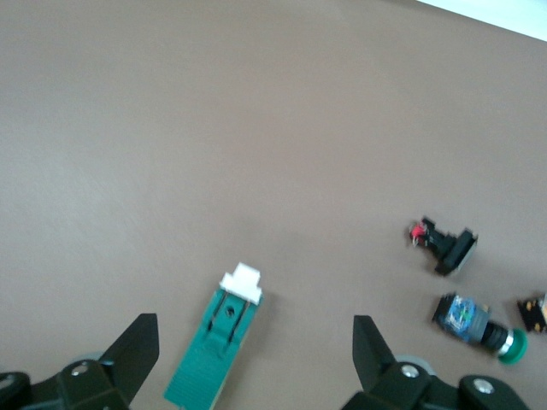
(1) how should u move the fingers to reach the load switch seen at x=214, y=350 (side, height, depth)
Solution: left 0.046 metres, down 0.079 metres, forward 0.131 metres
